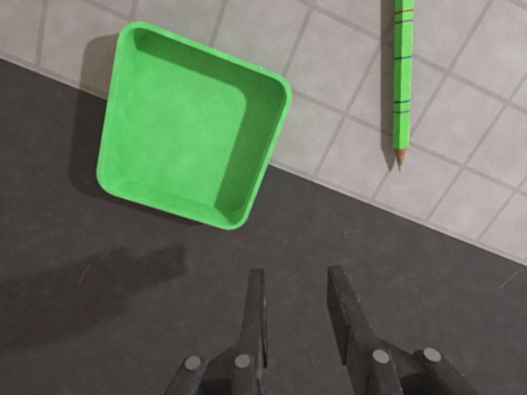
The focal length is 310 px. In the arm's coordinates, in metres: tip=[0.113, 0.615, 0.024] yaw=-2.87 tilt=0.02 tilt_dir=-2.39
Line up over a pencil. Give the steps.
Pencil: at (402, 77)
Where the gripper would land: (283, 211)
Offset right in the picture ≈ 0.068 m
Offset up in the picture ≈ 0.084 m
Picture right, in the arm's axes = (cos(yaw), sin(yaw)) = (cos(-2.87), sin(-2.87)) = (-0.963, -0.268)
Picture up, in the arm's axes = (-sin(yaw), cos(yaw)) = (0.268, -0.963)
Move = offset right × picture right + offset up × picture up = 0.068 × (-0.963, -0.268) + 0.084 × (0.268, -0.963) = (-0.043, -0.099) m
Target = tip + move = (0.113, 0.615) + (-0.043, -0.099) = (0.070, 0.516) m
Distance to move = √((-0.043)² + (-0.099)²) = 0.108 m
Lined up before moving (within 0.02 m)? 0.108 ≥ 0.02, so no
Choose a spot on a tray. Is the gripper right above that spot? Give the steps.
Tray: at (188, 127)
Where the gripper would land: (283, 211)
Offset right in the picture ≈ -0.056 m
Offset up in the picture ≈ 0.061 m
Picture right, in the arm's axes = (cos(yaw), sin(yaw)) = (cos(-2.87), sin(-2.87)) = (-0.963, -0.268)
Picture up, in the arm's axes = (-sin(yaw), cos(yaw)) = (0.268, -0.963)
Move = offset right × picture right + offset up × picture up = -0.056 × (-0.963, -0.268) + 0.061 × (0.268, -0.963) = (0.070, -0.044) m
Target = tip + move = (0.113, 0.615) + (0.070, -0.044) = (0.183, 0.571) m
Distance to move = √(0.070² + (-0.044)²) = 0.083 m
Lined up (within 0.02 m)? 0.083 ≥ 0.02, so no
